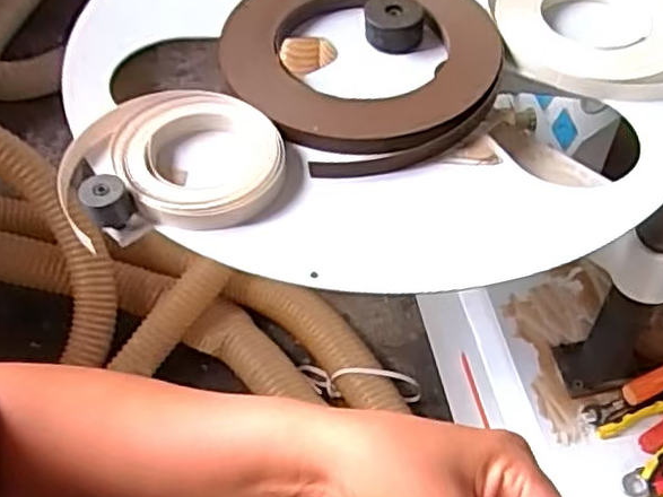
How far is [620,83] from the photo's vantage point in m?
0.792

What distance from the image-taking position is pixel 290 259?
674mm

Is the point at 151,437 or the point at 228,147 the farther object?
the point at 228,147

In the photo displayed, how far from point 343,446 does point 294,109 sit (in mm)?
528

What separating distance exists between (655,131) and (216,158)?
1.560ft

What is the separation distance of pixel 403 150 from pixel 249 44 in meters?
0.243

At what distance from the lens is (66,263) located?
1.715 meters

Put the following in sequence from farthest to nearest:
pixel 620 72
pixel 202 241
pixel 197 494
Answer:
pixel 620 72
pixel 202 241
pixel 197 494

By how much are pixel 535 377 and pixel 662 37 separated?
0.463m

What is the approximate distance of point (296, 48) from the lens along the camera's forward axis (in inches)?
35.13

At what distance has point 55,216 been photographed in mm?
1731

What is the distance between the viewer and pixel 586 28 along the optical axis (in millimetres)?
862

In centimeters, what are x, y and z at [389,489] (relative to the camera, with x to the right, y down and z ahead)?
(2.5, 10.2, 28.9)

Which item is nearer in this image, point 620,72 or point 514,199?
point 514,199

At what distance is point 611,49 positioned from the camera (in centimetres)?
82.6

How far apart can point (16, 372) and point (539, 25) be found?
712 mm

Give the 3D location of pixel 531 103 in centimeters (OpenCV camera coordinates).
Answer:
(35.3, -24.9, 124.1)

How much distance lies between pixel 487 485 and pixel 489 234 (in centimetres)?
41.4

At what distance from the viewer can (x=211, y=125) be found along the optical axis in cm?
79.1

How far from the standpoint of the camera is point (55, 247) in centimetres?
173.5

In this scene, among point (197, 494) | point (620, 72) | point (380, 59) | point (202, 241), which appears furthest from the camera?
point (380, 59)

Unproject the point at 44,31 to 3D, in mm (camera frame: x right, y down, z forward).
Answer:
(-834, -628, 2340)
